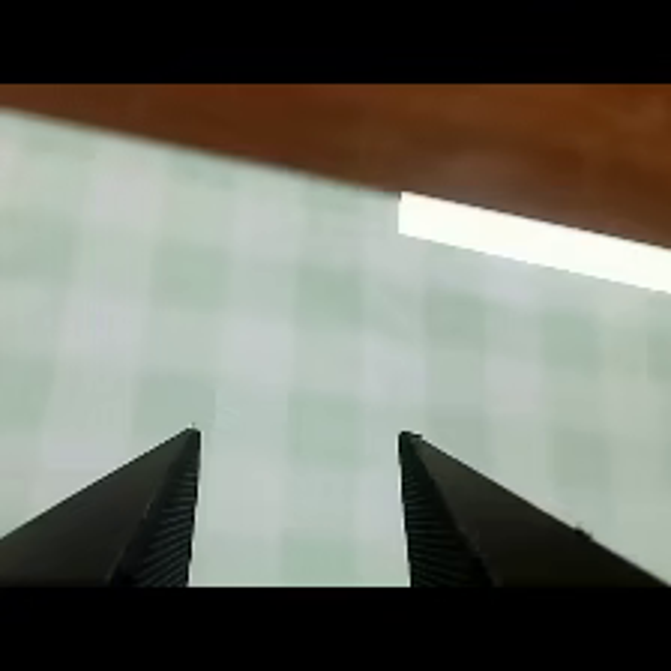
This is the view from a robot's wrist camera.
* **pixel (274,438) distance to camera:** 14 inches
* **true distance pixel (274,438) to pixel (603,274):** 9 inches
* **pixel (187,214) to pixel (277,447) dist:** 5 inches
